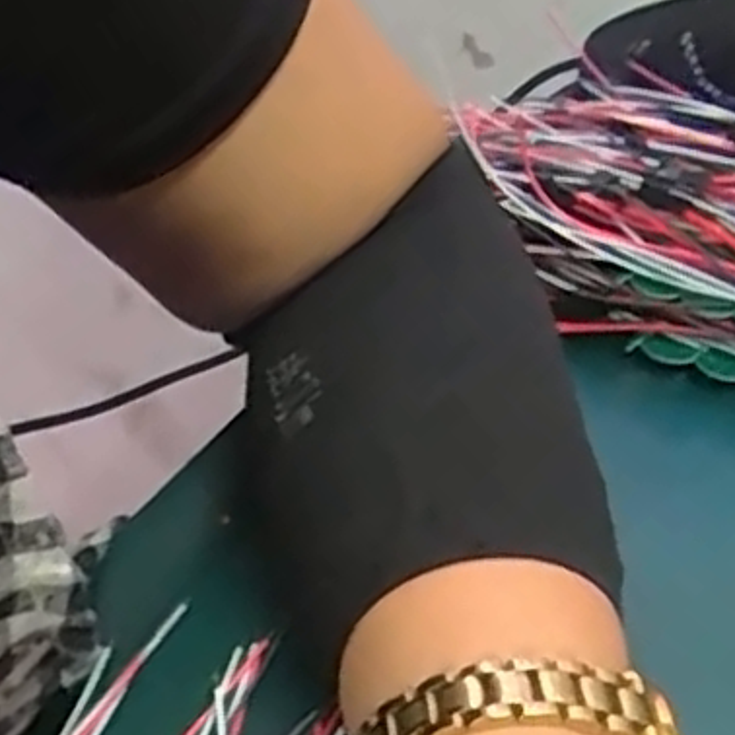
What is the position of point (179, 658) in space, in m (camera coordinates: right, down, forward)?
(-0.045, 0.071, 0.291)

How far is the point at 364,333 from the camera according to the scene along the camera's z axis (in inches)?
10.85

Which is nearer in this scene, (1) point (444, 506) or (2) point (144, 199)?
(1) point (444, 506)

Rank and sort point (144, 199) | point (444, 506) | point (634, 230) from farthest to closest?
point (634, 230), point (144, 199), point (444, 506)

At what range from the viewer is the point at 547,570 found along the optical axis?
0.739ft

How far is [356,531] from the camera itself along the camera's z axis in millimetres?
244

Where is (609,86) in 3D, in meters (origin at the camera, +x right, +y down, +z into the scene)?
(0.096, -0.111, 0.444)

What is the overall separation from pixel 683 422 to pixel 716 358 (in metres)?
0.023

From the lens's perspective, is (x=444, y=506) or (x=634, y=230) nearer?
(x=444, y=506)

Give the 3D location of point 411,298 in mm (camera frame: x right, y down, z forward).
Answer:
(11, -17, 286)

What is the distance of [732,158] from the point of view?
38.5 centimetres

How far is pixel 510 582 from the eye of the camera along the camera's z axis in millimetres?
221

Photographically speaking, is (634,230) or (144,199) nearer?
(144,199)

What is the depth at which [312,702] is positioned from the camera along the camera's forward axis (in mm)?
270

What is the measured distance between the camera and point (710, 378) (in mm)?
350

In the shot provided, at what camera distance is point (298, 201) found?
0.938ft

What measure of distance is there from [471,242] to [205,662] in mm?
125

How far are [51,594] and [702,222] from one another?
0.768 feet

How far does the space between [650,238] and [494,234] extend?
7.3cm

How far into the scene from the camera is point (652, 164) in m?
0.380

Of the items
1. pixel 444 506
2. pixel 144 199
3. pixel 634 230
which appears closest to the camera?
pixel 444 506

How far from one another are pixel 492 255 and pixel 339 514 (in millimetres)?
89

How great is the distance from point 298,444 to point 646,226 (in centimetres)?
15.2
